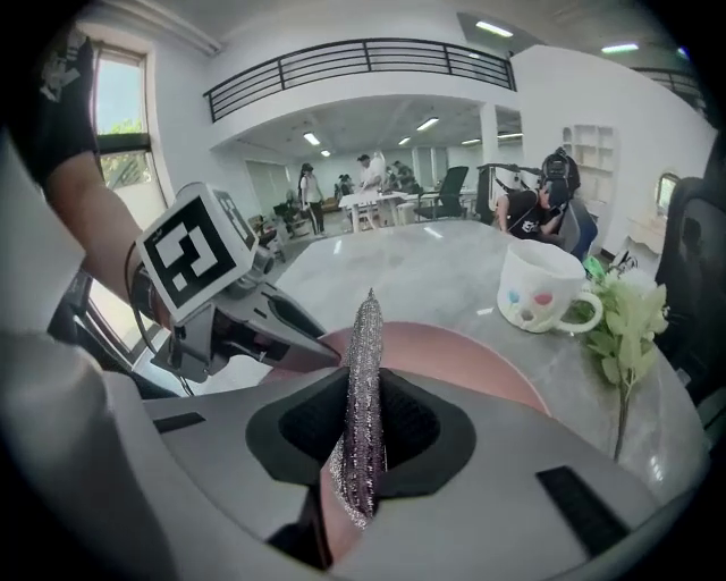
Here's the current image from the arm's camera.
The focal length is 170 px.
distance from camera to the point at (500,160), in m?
2.571 metres.
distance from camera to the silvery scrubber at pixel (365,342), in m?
0.110 metres.
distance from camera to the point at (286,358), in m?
0.129 metres.
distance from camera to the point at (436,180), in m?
4.090 metres.
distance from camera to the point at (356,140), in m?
3.662 metres.
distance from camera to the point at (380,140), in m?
3.642 metres.
